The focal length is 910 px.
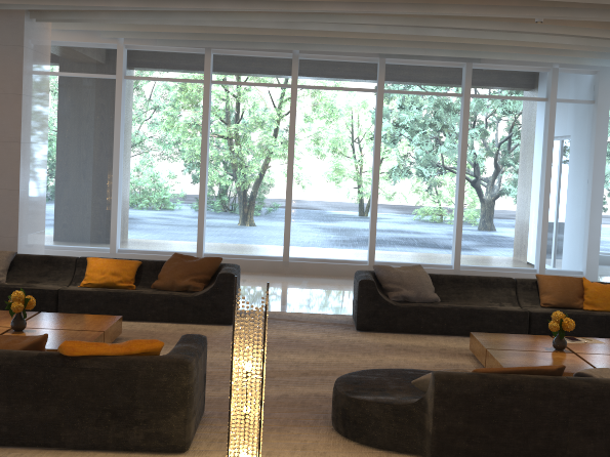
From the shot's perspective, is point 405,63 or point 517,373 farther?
point 405,63

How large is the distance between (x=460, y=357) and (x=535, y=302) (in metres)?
1.98

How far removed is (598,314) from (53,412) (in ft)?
21.1

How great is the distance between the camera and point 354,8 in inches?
392

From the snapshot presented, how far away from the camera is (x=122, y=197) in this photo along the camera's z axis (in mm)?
14709

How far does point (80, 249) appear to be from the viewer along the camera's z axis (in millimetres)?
14694

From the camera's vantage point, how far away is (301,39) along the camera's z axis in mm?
13645

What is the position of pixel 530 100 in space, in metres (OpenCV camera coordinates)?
(3.64, -2.06, 14.58)

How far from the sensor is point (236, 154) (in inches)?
577

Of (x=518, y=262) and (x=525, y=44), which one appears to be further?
(x=518, y=262)

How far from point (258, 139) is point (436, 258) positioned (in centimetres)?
347

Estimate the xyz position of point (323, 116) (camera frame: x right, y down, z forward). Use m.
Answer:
(0.30, -1.81, 14.60)

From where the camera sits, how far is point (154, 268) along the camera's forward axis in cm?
1049

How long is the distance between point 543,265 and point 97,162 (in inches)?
290

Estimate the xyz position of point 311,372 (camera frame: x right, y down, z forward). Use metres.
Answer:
(0.05, 1.24, 7.86)

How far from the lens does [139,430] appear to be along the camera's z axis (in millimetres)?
5526

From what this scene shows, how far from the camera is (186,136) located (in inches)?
576

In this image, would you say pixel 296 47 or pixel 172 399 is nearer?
pixel 172 399

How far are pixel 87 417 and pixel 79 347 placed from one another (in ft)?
1.39

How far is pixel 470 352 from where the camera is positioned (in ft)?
29.5

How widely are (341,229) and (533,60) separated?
3980mm

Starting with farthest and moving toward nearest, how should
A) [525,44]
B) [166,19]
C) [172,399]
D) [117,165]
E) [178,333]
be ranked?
[117,165], [525,44], [166,19], [178,333], [172,399]

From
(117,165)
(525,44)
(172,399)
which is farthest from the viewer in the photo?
(117,165)
